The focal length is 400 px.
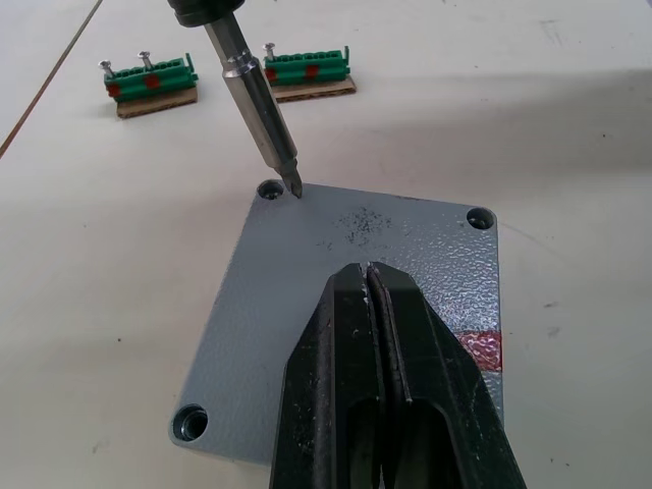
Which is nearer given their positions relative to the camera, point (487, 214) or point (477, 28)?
point (487, 214)

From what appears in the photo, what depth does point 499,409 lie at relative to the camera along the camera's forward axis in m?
0.08

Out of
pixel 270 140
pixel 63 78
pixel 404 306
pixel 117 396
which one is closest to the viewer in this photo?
pixel 404 306

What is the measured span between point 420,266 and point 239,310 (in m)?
0.05

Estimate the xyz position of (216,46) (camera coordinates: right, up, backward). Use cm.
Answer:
(-2.4, 4.3, -8.7)

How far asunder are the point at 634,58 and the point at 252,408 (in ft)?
1.00

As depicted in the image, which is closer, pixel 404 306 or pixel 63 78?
pixel 404 306

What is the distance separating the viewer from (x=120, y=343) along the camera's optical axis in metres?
0.15

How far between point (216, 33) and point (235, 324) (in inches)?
2.61

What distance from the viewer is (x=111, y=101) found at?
0.763ft

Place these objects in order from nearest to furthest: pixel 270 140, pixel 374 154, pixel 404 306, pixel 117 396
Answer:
pixel 404 306
pixel 270 140
pixel 117 396
pixel 374 154

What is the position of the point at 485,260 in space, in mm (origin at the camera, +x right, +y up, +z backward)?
(42, -5, -106)

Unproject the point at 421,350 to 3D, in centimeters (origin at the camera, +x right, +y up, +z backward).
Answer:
(1.5, -1.7, -6.4)

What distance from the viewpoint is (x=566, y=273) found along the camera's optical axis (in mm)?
165

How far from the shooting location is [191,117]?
0.728 ft

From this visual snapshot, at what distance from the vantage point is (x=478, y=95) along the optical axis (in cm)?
23.0

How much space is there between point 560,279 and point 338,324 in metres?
0.13

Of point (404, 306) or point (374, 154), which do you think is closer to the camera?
point (404, 306)

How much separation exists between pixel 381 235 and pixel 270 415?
0.06 m

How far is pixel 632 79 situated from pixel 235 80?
0.26 meters

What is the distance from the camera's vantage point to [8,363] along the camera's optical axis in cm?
15.1

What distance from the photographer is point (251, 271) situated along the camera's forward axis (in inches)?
4.23

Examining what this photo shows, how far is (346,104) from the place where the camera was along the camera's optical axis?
22.5 cm
